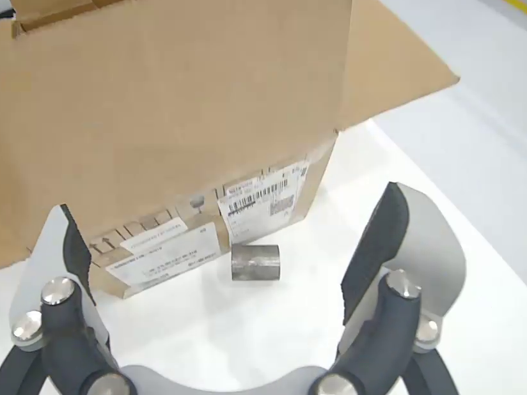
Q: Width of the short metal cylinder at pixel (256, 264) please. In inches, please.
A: 1.9 inches
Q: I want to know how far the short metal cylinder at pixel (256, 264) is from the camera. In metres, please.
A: 0.310 metres
